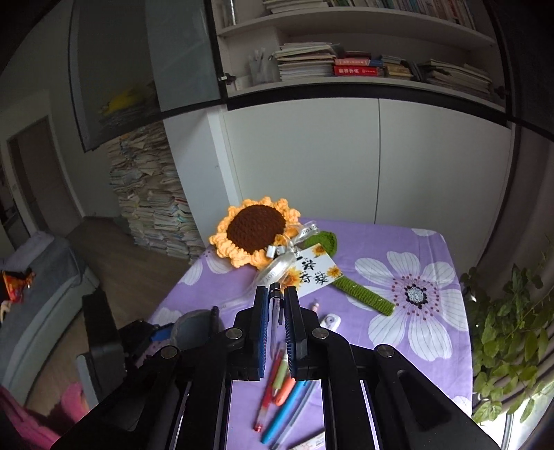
Let me know the depth of the point at (126,253).
=> 1516 millimetres.
How far is the point at (253,91) from me, looking through this camera?
=> 597 millimetres.
How much larger is the depth of the point at (107,189) than that of the point at (360,268)?
=> 1459 millimetres.
What depth does the camera see the point at (294,98) at?
=> 579 millimetres.
What depth does the camera see the point at (188,222) at?
=> 1130 millimetres.
how far is the point at (294,98) from the point at (253,91) in real life
=> 144 millimetres.
I'm wondering how far the point at (188,222) is from the point at (126,253).
=> 908 millimetres.
